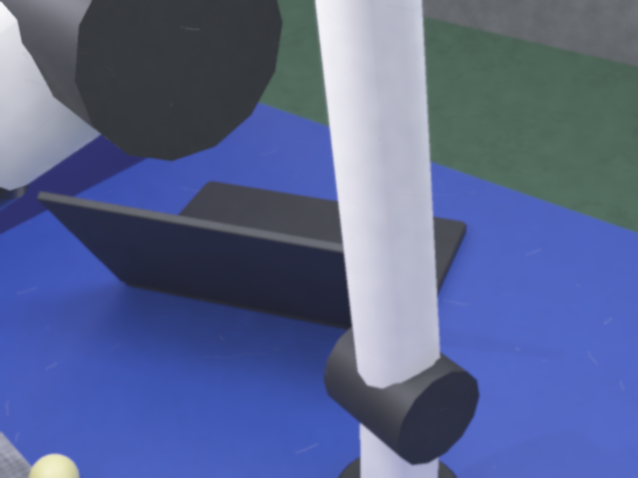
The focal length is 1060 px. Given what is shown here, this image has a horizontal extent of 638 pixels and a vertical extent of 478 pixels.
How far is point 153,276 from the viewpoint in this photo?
107.5cm

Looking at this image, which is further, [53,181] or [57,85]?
[53,181]

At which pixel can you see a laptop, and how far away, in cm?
[235, 251], 93.3 cm

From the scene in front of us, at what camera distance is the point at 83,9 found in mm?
317

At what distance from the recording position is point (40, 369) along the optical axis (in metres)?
1.02

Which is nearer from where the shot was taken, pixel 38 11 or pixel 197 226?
pixel 38 11

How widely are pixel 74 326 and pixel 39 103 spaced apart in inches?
29.37

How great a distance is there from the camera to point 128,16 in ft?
1.07

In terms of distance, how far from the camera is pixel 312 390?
981 mm

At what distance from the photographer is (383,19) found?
0.57 m

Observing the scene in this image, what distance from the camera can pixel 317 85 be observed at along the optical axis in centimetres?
348.4

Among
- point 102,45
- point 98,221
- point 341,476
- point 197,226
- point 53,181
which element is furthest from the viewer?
point 53,181

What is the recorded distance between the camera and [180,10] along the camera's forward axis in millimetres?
336

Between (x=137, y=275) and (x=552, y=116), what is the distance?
2379 millimetres

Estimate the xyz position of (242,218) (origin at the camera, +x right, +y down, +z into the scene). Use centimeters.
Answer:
(-8.7, -2.3, 121.7)

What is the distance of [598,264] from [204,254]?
44.1 centimetres

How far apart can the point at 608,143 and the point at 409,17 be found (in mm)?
2636

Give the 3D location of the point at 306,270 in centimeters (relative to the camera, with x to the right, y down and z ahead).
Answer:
(-1.1, 2.7, 92.8)
